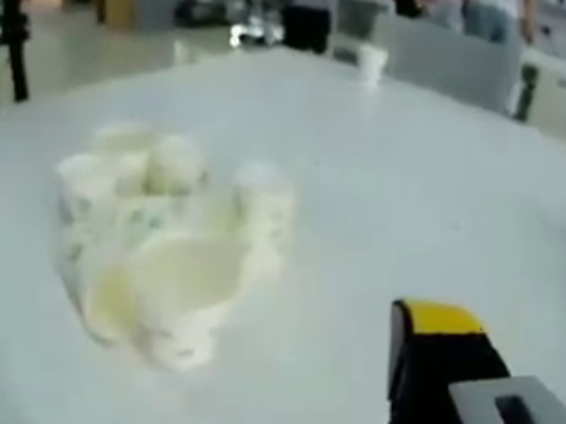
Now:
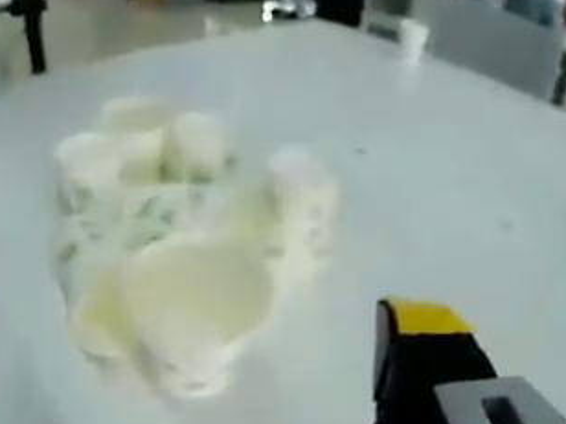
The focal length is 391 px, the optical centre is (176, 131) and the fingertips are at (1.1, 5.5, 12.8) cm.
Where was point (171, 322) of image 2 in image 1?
[164, 301]
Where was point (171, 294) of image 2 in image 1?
[165, 278]
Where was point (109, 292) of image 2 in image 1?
[110, 285]
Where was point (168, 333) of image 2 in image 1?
[161, 310]
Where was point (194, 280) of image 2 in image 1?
[182, 266]
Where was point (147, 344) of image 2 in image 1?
[143, 323]
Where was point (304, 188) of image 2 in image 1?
[266, 195]
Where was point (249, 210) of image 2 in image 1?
[221, 216]
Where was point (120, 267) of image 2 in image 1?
[120, 262]
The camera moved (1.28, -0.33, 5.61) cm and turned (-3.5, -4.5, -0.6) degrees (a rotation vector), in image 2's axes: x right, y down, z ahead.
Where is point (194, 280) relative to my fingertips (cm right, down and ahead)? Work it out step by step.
In image 1: (182, 266)
Lens distortion: small
Corrected for the turn = (182, 266) rotated by (3.5, 4.5, 0.6) degrees = (211, 240)
Parallax in y = 240 - 280 = -40 px
Pixels from centre = 240 - 131 = 109 px
Depth = (focal length * move down - pixels from centre * move ahead) / parallax = (391 * (-0.33) - 109 * 5.61) / (-40) = (-129.03 - 611.49) / (-40) = -740.52 / (-40) = 18.5 cm
Right of the camera ~ 0.9 cm
Down from the camera ~ 7.5 cm
Offset = (right, down, depth) - fingertips = (0.9, 7.5, 18.5) - (1.1, 5.5, 12.8) = (-0.2, 2.0, 5.7) cm
Between the fingers? no
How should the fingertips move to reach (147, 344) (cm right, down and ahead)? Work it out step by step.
In image 1: (143, 323)
Lens distortion: too large to triangulate
Depth ~ 16.1 cm
Right of the camera ~ -1.3 cm
Down from the camera ~ 9.9 cm
Offset = (right, down, depth) - fingertips = (-1.3, 9.9, 16.1) - (1.1, 5.5, 12.8) = (-2.4, 4.4, 3.3) cm
Between the fingers? no
